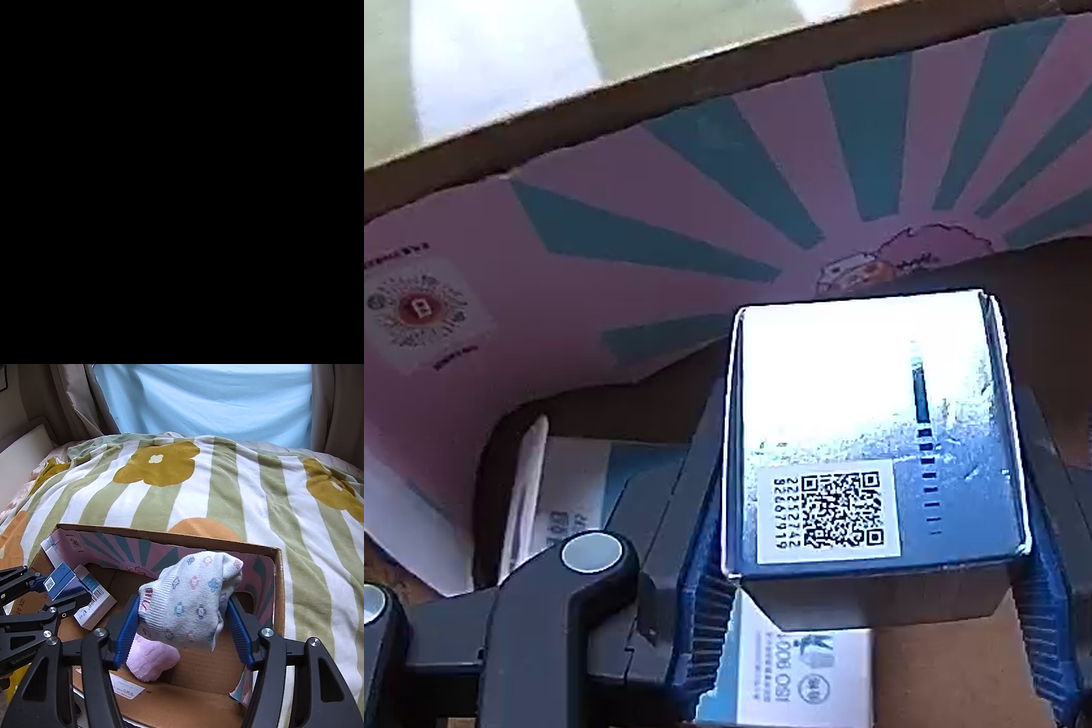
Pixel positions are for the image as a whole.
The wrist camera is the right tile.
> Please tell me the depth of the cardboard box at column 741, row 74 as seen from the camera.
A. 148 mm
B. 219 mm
A. 148 mm
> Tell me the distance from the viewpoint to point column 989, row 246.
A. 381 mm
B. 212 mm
B. 212 mm
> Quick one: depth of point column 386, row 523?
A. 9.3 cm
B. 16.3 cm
B. 16.3 cm
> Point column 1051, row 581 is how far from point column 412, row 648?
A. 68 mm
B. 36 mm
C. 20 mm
A. 68 mm
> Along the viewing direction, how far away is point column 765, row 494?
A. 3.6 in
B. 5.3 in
A. 3.6 in
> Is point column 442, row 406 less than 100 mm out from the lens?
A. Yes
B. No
B. No
